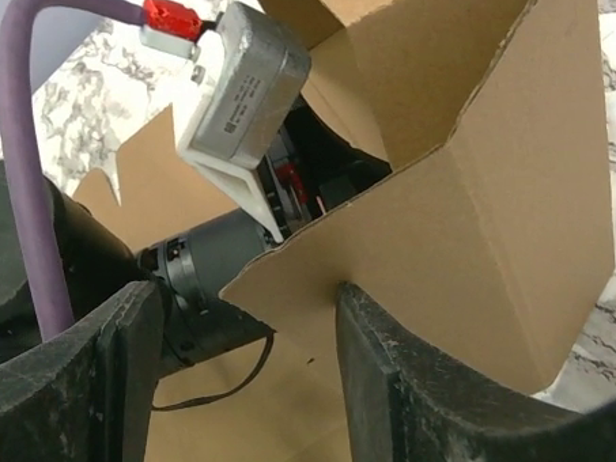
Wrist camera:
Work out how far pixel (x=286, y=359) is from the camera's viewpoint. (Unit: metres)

0.331

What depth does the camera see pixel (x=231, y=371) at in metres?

0.345

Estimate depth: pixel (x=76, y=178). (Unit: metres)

0.523

